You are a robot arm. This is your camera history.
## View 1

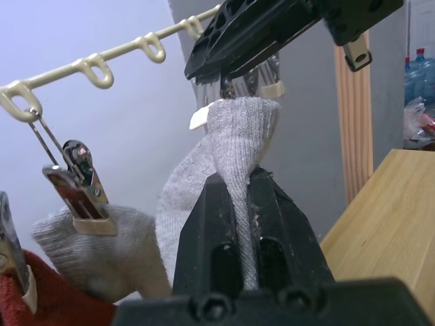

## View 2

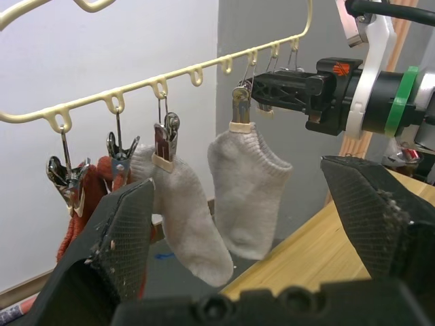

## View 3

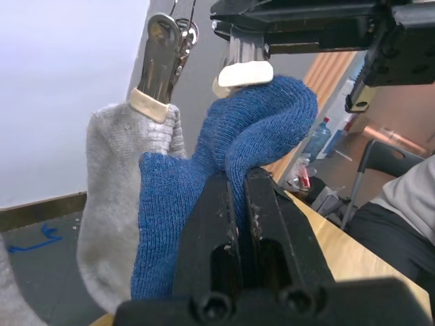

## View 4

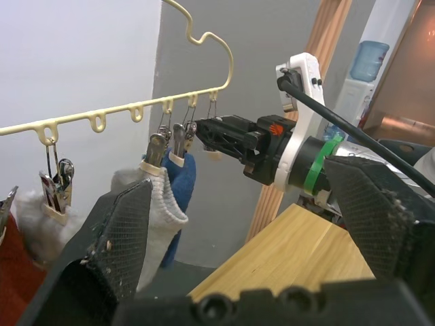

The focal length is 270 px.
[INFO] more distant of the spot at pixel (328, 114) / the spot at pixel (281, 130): spot at pixel (281, 130)
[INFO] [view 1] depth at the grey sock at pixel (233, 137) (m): 0.094
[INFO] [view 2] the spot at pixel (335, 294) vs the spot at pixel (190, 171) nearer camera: spot at pixel (335, 294)
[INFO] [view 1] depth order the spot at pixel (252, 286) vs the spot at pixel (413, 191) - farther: spot at pixel (413, 191)
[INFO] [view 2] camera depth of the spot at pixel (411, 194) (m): 0.069
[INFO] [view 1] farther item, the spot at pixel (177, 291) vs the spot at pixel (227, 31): spot at pixel (227, 31)
